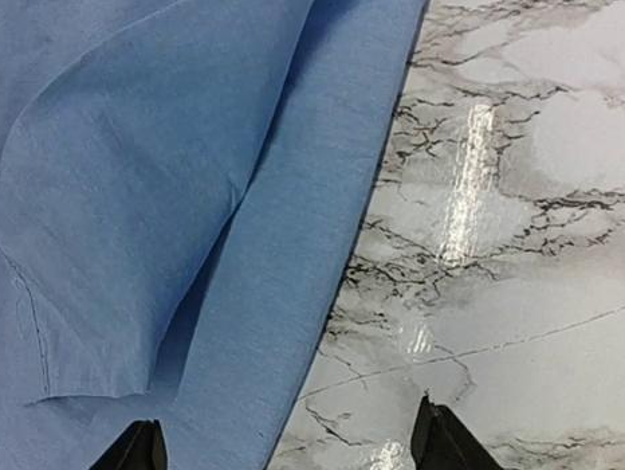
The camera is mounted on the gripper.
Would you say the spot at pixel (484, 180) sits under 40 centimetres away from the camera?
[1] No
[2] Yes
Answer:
2
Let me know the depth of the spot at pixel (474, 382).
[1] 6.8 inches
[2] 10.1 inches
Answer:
1
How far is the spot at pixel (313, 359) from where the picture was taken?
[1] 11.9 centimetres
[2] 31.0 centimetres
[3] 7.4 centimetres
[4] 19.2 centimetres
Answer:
4
